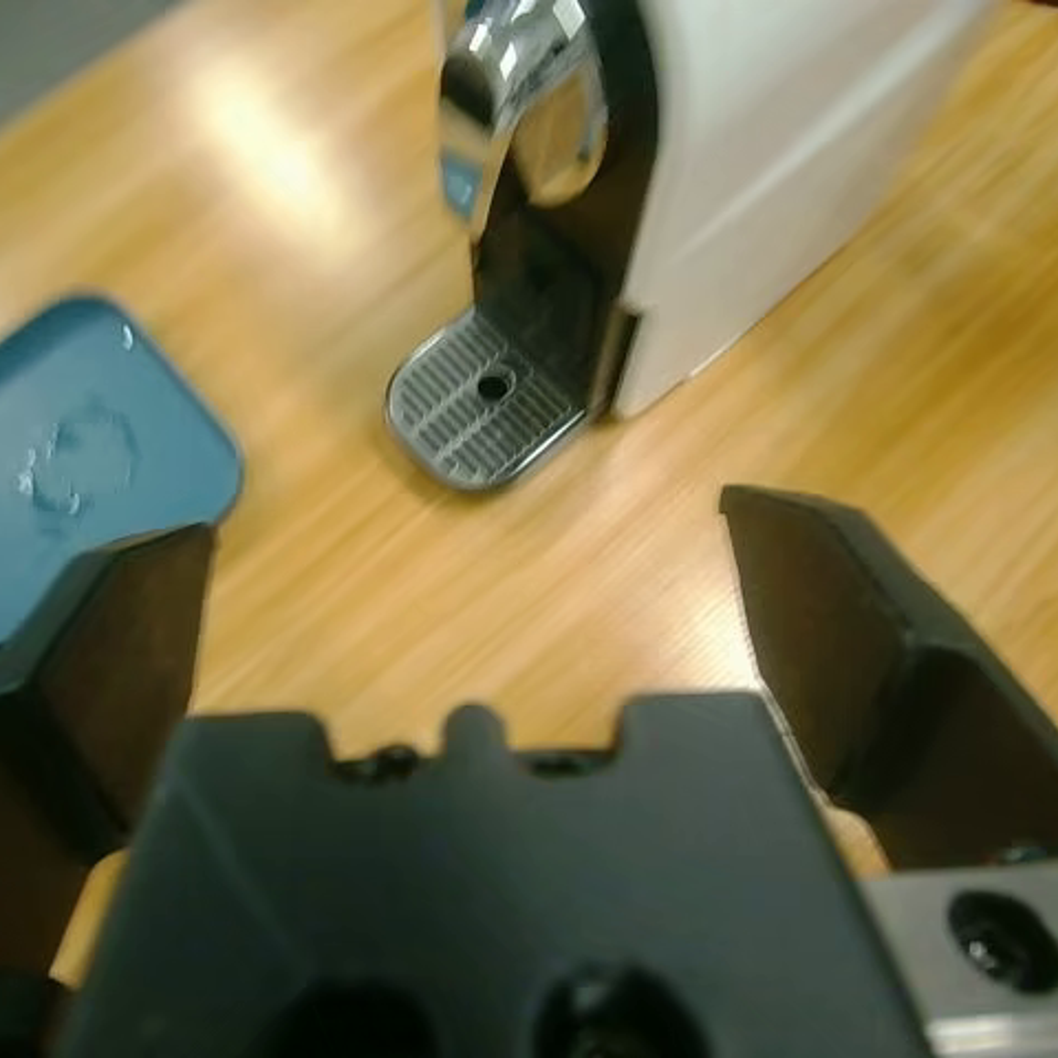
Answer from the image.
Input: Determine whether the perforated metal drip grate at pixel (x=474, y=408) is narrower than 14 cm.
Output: Yes
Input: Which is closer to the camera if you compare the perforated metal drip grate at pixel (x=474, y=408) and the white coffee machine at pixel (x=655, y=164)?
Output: The white coffee machine
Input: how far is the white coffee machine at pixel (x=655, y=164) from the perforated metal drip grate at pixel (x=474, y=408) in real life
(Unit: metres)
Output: 0.156 m
